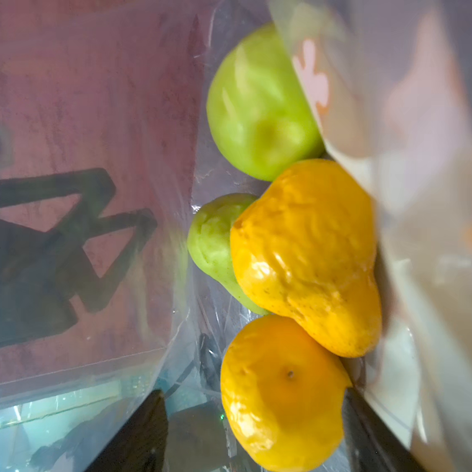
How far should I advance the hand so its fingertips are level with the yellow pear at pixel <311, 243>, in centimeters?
about 3.1 cm
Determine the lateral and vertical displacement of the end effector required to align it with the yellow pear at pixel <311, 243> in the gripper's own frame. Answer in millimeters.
21 mm to the right; 43 mm up
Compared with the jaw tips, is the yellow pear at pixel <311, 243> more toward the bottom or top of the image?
top
